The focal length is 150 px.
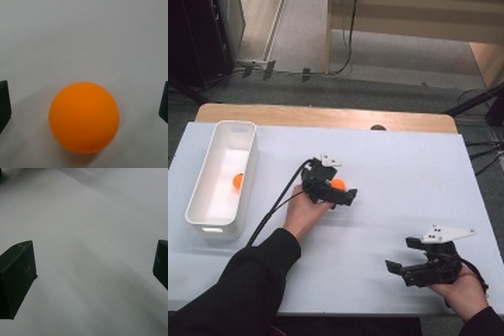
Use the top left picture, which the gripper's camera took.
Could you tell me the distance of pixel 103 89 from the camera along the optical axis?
0.280 feet

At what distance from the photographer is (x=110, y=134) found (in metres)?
0.080

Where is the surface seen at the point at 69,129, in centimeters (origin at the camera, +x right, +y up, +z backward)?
(-0.7, -2.3, -7.6)

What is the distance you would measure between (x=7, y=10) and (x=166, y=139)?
7.07 inches

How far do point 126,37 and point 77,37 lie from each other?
0.051 meters

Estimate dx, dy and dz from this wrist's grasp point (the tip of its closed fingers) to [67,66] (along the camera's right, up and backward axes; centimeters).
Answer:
(-1.3, 2.1, -1.4)

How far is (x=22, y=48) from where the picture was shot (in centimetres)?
12.6

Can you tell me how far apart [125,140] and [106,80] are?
1.90 inches

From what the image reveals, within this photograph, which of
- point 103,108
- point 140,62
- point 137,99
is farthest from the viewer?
point 140,62

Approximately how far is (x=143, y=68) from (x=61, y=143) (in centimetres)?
10.2

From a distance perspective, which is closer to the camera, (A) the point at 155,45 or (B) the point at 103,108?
(B) the point at 103,108

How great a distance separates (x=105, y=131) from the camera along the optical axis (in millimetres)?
78

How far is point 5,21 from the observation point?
0.451 feet

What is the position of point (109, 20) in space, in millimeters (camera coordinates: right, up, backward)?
(27, 69, -168)

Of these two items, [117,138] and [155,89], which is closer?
[117,138]

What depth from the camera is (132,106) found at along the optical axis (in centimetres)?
12.2

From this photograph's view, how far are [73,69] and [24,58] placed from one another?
0.138 feet

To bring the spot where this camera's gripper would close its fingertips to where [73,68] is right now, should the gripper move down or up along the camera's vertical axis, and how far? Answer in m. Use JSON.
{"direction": "up", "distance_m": 0.019}

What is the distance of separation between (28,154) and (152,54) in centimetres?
14.1

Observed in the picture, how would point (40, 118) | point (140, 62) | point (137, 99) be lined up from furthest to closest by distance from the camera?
point (140, 62) → point (137, 99) → point (40, 118)

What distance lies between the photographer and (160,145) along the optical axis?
112 mm

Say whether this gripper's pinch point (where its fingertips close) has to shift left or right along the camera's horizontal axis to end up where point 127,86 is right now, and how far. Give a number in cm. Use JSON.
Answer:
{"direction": "right", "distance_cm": 3.7}

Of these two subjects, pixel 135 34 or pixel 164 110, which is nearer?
pixel 164 110

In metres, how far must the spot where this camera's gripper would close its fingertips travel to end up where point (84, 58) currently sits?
0.037

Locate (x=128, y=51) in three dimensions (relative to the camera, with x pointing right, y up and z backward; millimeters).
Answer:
(42, 31, -150)

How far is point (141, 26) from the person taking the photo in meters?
0.173

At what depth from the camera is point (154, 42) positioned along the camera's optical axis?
164 millimetres
